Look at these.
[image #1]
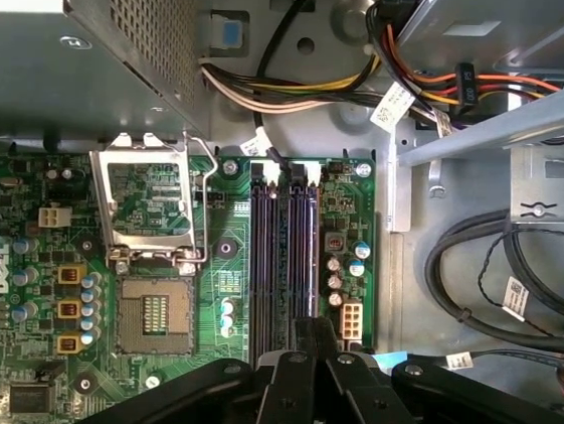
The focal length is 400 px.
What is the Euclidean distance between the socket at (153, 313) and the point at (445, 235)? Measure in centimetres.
16.9
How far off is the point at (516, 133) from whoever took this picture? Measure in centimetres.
11.3
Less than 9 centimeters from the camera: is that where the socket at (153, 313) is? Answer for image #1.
nope
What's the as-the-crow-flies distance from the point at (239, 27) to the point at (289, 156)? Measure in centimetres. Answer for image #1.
7.8
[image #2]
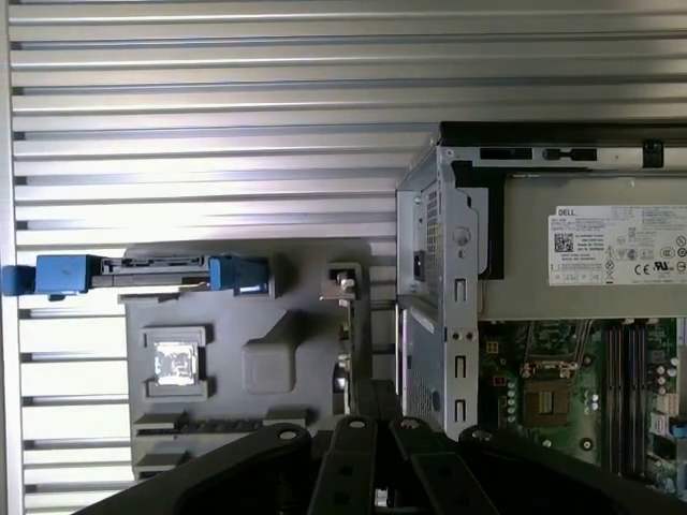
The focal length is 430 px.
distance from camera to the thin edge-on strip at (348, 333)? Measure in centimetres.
29.9
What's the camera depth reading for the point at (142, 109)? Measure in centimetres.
37.6
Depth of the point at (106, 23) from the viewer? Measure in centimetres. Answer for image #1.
8.7
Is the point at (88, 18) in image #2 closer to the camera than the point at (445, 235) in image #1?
nope
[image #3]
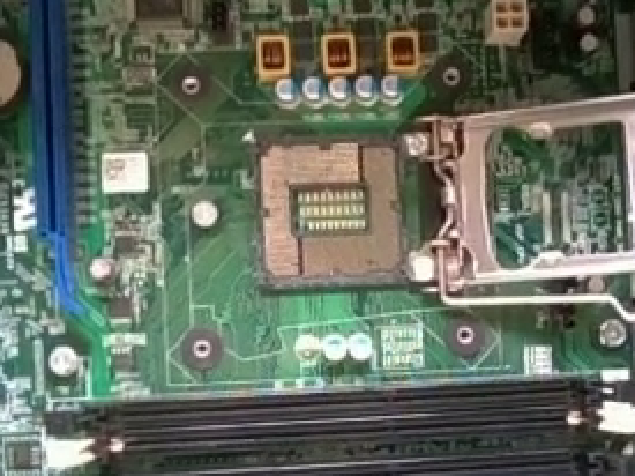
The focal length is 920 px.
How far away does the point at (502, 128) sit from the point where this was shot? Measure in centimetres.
25.8
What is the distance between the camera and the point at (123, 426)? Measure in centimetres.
25.0
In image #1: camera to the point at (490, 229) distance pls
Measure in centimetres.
21.6
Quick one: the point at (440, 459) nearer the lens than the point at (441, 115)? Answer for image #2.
yep
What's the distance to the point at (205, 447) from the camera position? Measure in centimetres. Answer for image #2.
36.9
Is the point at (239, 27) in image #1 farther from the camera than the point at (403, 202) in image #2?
nope
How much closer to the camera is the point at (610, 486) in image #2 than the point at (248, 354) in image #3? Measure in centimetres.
17.6
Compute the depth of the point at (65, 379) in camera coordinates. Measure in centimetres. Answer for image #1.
21.5
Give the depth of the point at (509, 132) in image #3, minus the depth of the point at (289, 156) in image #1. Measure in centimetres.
4.2
